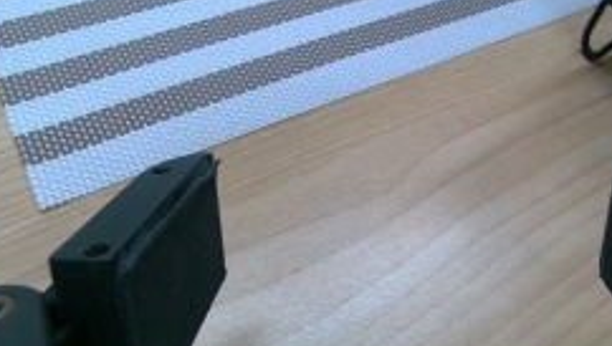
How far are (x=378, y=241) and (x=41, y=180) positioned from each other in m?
0.091

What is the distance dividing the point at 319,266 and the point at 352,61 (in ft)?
0.239

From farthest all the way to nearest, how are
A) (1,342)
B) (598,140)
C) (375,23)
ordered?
(375,23) > (598,140) > (1,342)

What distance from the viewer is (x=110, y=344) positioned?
0.245 feet

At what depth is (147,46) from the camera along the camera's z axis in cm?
18.3

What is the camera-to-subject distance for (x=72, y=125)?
6.53 inches

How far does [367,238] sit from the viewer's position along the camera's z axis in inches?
5.86

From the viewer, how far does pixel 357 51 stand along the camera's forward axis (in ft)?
0.606

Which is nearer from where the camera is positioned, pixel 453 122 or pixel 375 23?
pixel 453 122

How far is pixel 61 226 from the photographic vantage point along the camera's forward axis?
15.0 centimetres

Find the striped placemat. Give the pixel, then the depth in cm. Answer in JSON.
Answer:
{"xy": [261, 8], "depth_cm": 19.4}

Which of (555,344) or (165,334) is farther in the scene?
(555,344)

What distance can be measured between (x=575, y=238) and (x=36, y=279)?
143 millimetres

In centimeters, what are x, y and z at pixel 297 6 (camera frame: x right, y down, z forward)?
(-0.2, -5.8, 19.5)

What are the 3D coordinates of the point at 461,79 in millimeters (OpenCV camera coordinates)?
(52, -31, 180)

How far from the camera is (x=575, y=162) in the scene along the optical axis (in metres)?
0.164

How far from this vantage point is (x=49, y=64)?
17.8 cm
